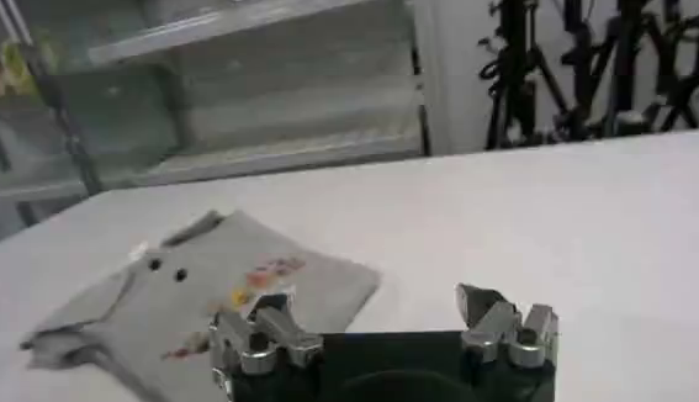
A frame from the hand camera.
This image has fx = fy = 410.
Q: dist the shirt near [206, 291] to pixel [440, 33]?
A: The distance from the shirt near [206, 291] to pixel [440, 33] is 129.2 cm.
Q: How far away does pixel [344, 310] sit from the point where this was shot?
A: The z-distance from the camera to pixel [344, 310] is 34.6 cm.
Q: What depth would a depth sensor at the camera report for the shirt near [206, 291]?
A: The shirt near [206, 291] lies at roughly 37.4 cm from the camera.
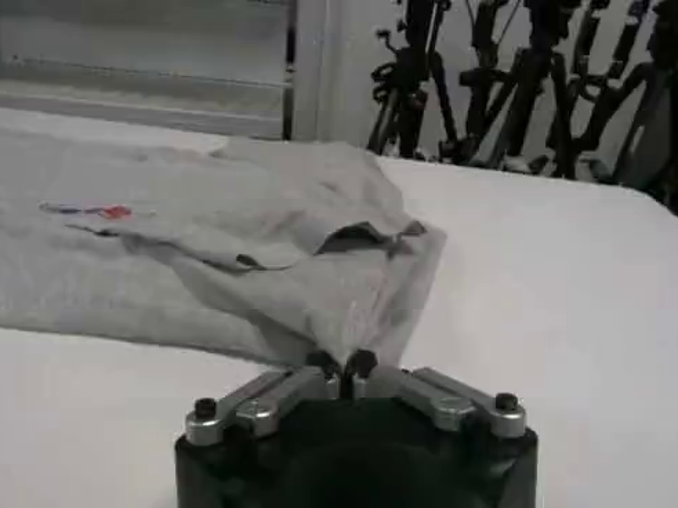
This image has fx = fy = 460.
Q: dist pixel [243, 362] to pixel [622, 83]?
A: The distance from pixel [243, 362] to pixel [622, 83] is 123.3 cm.
Q: How far away does pixel [374, 294] sit from the point where this was shot?
A: The z-distance from the camera to pixel [374, 294] is 29.0 cm.
Q: What depth would a depth sensor at the camera report for pixel [377, 200]?
A: Pixel [377, 200] lies at roughly 42.2 cm from the camera.
